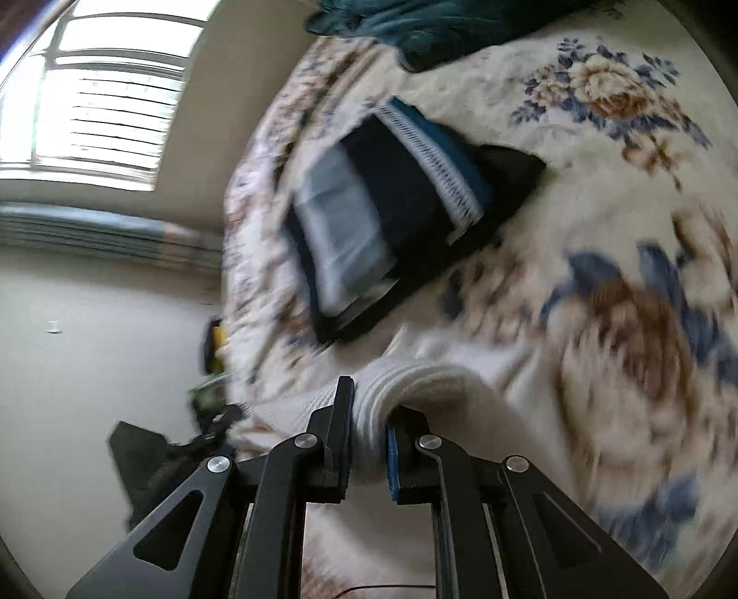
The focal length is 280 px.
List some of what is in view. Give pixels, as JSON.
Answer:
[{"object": "window", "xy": [101, 101]}]

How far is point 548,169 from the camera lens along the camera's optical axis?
243 mm

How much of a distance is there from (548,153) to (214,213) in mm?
1798

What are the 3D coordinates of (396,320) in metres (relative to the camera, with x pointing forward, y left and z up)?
(0.375, -0.039, -0.010)

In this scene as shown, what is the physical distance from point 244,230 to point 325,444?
3.486 ft

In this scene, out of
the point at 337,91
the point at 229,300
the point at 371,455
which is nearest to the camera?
the point at 371,455

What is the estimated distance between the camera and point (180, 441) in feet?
4.57

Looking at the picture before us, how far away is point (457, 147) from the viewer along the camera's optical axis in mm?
293

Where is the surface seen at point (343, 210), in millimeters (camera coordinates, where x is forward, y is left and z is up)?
(380, 33, 144)

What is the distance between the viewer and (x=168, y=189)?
1227 millimetres

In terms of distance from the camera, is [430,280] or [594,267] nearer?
[594,267]

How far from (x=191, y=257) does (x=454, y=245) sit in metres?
1.82

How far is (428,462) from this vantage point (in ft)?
0.23

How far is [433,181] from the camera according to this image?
11.74 inches

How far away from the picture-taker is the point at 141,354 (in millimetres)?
1431

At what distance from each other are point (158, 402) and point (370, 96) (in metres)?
1.96

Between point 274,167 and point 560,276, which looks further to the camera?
point 274,167

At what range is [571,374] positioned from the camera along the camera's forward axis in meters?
0.21
